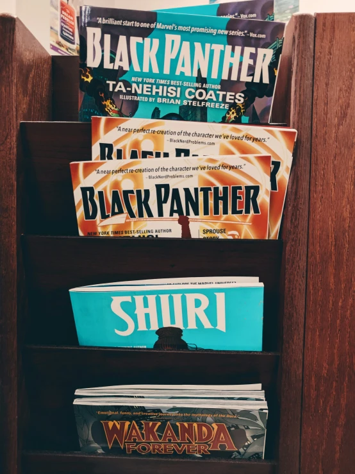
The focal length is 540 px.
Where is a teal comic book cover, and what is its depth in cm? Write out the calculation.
Pixel: (170, 315)
Edges: (74, 315), (262, 317)
Size in pixels = √((262 − 74)² + (317 − 315)²) = 188 px
Actual size ≈ 16.8 cm
Distance from the camera = focal length × actual size / size in pixels = 540 × 16.8 / 188 = 48.3 cm
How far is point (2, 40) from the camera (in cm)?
45.7
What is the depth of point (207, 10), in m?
0.532
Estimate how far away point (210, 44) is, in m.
0.480
